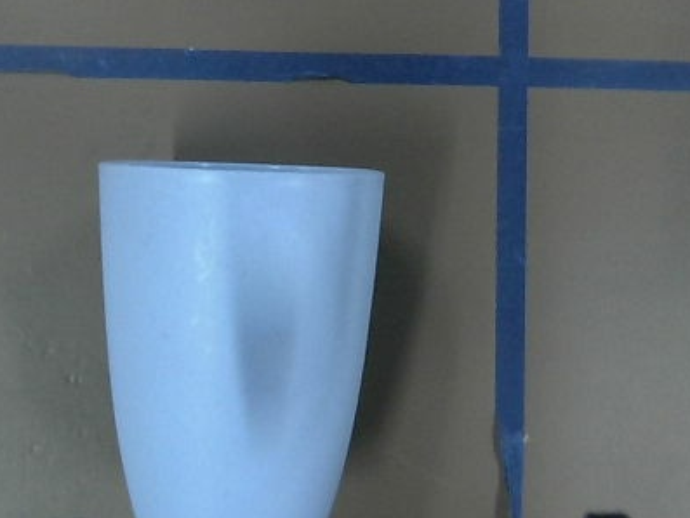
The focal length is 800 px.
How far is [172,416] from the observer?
202 mm

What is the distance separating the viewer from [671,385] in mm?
283

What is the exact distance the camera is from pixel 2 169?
0.249m

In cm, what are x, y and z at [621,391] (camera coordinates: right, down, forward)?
(9.3, 4.5, 28.1)

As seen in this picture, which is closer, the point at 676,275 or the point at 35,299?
the point at 35,299

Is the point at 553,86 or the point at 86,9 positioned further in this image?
the point at 553,86

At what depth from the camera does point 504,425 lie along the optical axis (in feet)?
0.906

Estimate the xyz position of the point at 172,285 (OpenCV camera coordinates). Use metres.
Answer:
(-0.042, 0.007, 0.195)

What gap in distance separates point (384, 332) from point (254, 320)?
0.264 ft

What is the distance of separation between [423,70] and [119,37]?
0.099 meters

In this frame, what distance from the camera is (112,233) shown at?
204 millimetres

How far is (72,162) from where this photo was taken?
0.251 m

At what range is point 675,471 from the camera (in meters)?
0.285

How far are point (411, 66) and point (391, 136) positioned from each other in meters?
0.024

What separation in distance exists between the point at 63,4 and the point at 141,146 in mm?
52

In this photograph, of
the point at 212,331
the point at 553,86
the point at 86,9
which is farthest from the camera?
the point at 553,86

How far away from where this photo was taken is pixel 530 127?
27.1 cm

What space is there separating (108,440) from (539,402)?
14.4 centimetres

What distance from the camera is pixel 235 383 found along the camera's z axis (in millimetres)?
199

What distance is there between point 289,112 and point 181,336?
0.094 metres

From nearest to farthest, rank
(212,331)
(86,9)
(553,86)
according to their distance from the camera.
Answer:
(212,331)
(86,9)
(553,86)

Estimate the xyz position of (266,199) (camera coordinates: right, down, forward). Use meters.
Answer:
(-0.018, -0.014, 0.189)

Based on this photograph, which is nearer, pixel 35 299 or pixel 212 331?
pixel 212 331
